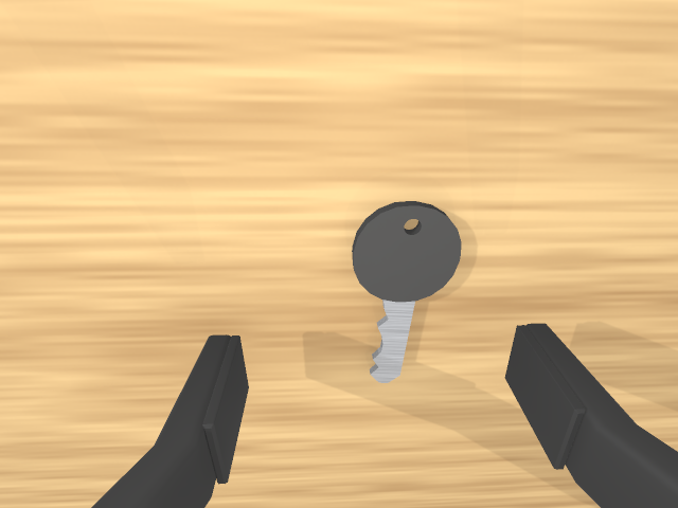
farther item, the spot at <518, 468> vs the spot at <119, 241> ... the spot at <518, 468>
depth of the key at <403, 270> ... 9.6 cm
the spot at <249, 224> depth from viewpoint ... 9.2 cm
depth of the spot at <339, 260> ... 9.7 cm
